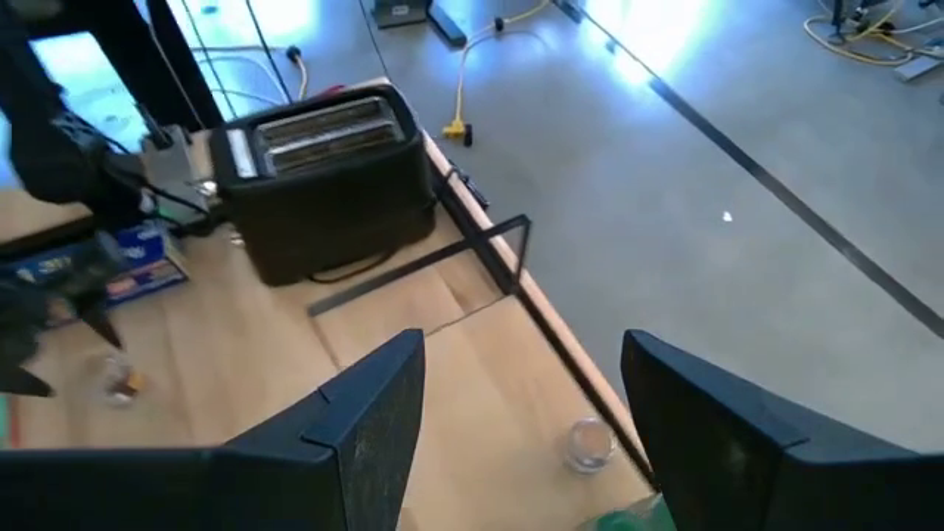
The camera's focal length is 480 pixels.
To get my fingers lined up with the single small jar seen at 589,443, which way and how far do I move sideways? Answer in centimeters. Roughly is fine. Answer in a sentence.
I need to move sideways to line up with the single small jar seen at 589,443, and the move is 8 cm right.
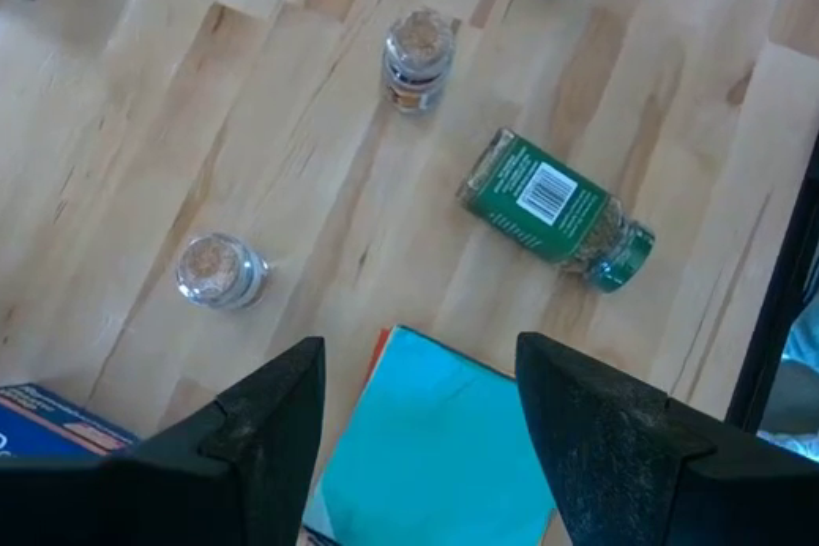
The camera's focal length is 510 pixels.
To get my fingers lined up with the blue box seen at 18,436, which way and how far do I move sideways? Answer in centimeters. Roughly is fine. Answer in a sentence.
I need to move sideways to line up with the blue box seen at 18,436, and the move is 18 cm left.
